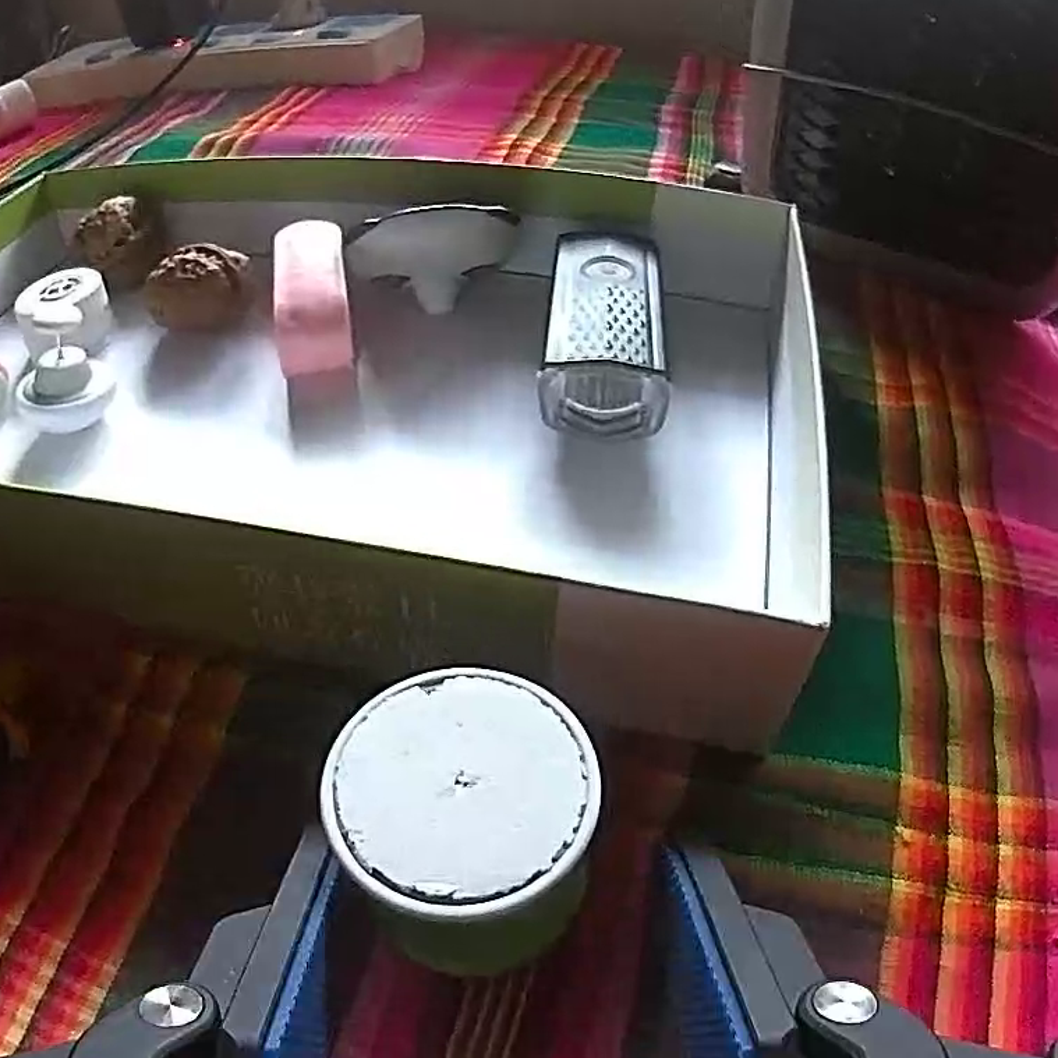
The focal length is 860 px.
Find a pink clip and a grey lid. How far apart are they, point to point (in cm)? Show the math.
Pink clip: pixel (311, 294), depth ≈ 18.8 cm
Grey lid: pixel (462, 821), depth ≈ 9.8 cm
Offset across the image ≈ 10.8 cm
Depth offset = 18.8 - 9.8 = 9.0 cm
Distance = √(offset across the image² + depth offset²) = √(10.8² + 9.0²) = 14.1 cm
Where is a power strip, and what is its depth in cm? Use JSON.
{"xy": [239, 48], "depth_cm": 37.3}
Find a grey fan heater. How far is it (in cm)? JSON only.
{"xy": [934, 96], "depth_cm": 18.3}
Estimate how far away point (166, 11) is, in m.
0.375
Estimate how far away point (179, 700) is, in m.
0.144
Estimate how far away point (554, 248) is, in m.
0.222
